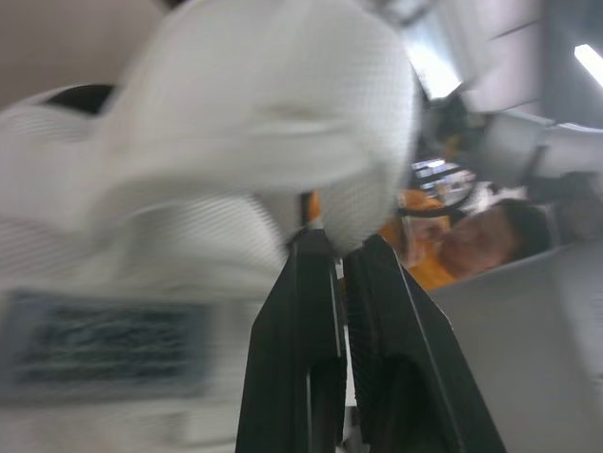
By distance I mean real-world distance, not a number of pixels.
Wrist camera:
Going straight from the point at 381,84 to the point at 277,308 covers 4.2cm.
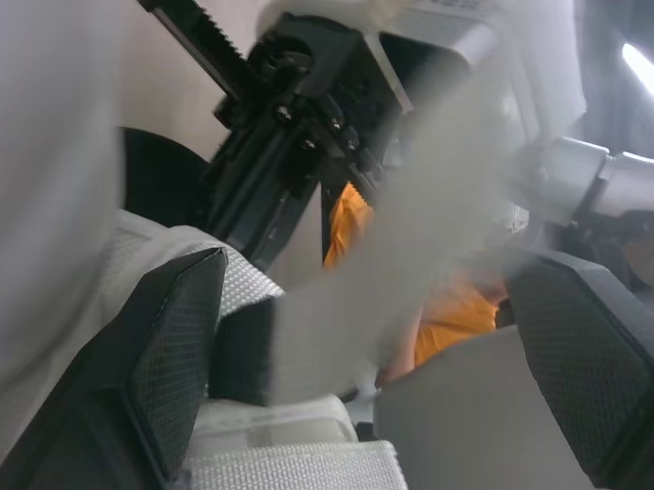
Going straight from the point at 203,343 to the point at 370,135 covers 7.7cm.
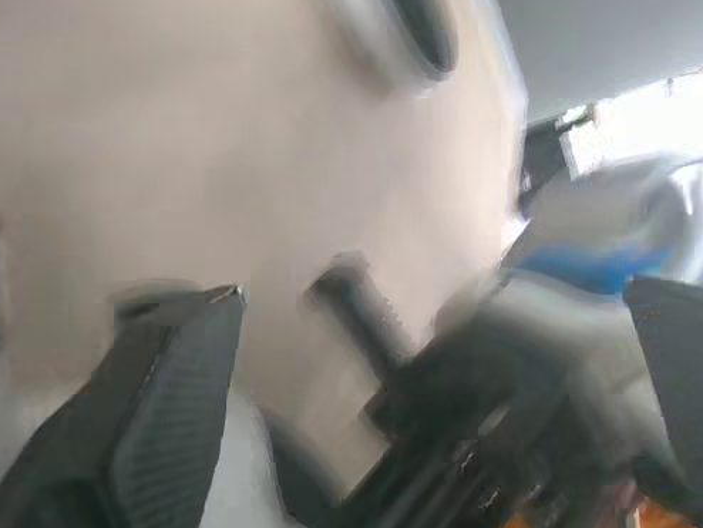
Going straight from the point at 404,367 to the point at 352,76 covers 17.2cm.
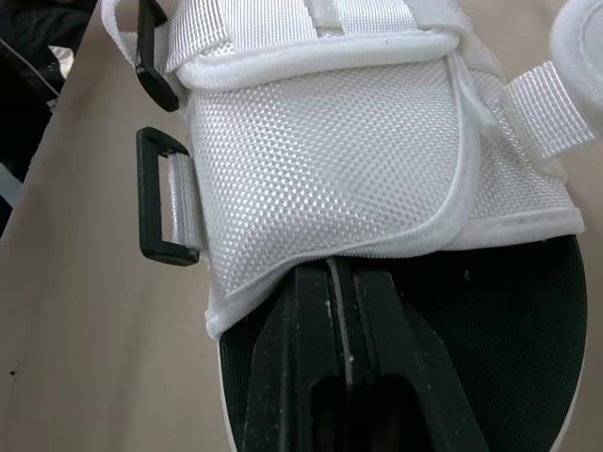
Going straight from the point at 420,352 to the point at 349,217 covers 3.2cm.
